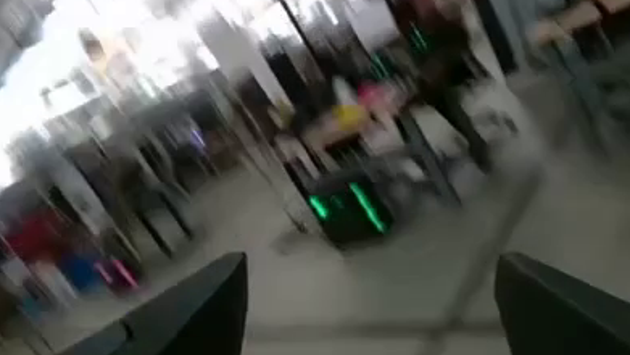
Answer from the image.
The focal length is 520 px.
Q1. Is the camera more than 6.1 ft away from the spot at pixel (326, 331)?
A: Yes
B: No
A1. A

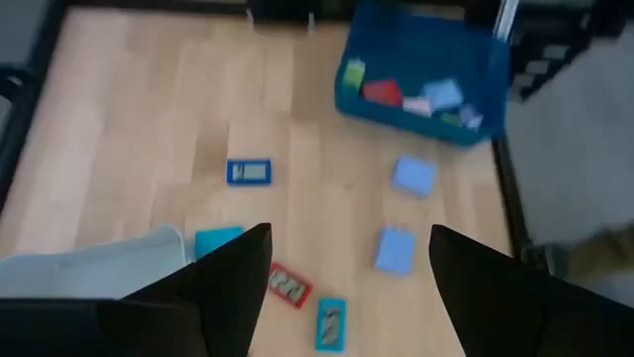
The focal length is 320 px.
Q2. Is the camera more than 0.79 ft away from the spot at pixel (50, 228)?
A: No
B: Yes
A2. B

